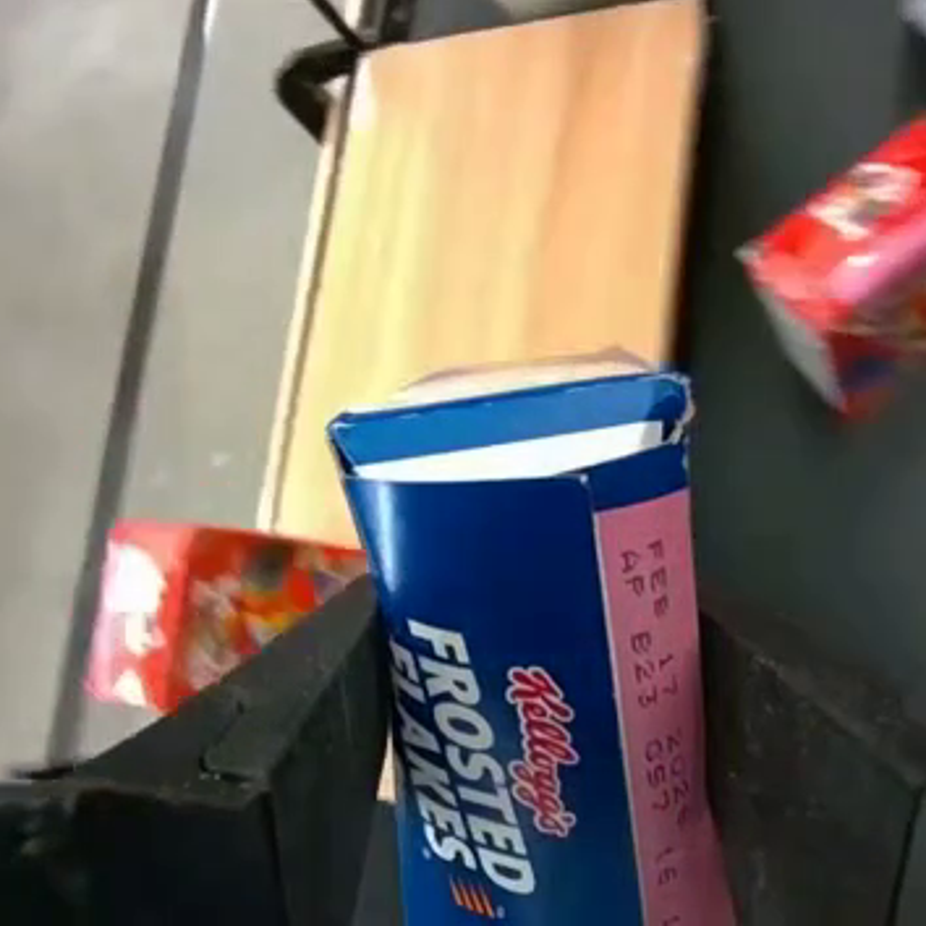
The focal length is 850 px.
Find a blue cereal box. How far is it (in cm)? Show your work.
Position in the image: (516, 469)
Edge pixels: (392, 663), (697, 637)
Apparent span = sqrt((697 - 392)**2 + (663 - 637)**2) = 306 px
True span ~ 3.2 cm
Distance from the camera = focal length * true span / apparent span = 850 * 3.2 / 306 = 8.9 cm
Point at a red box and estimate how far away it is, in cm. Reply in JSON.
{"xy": [877, 270], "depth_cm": 27.3}
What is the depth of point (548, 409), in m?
0.088
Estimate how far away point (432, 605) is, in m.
0.087
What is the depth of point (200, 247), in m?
1.795
